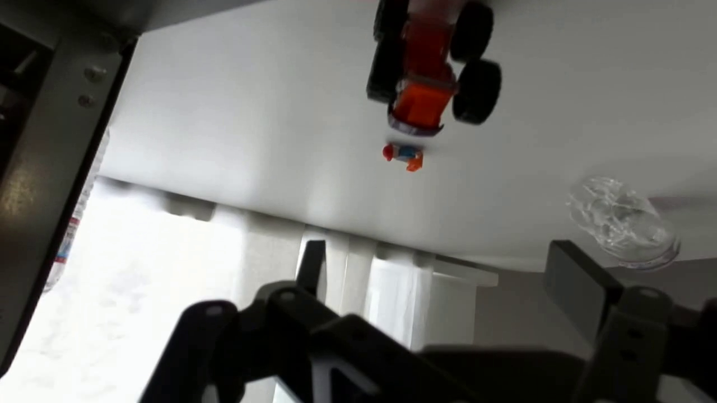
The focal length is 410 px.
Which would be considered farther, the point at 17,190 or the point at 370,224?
the point at 370,224

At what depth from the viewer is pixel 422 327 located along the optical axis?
2.904 ft

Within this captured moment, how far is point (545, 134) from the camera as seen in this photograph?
29.9 centimetres

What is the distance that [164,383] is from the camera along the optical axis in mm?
82

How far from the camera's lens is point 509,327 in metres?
0.95

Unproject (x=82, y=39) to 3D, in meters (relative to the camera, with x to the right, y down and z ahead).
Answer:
(-0.139, -0.082, 0.206)

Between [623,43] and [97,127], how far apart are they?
0.27 meters

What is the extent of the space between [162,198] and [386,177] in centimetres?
41.4

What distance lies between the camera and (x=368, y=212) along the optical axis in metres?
0.61

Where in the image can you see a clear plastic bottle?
[624,224]

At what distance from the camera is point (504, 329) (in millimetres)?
957

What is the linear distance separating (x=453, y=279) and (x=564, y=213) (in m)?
0.47

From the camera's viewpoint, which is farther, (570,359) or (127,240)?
(127,240)

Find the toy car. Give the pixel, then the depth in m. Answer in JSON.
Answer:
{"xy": [425, 67], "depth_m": 0.169}

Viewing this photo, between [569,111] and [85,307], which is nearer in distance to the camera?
[569,111]

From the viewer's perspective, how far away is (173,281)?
67.3cm

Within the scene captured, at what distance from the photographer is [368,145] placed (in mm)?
363

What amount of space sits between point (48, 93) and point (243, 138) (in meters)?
0.19

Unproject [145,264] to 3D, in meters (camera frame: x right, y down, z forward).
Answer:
(-0.345, 0.098, 0.658)
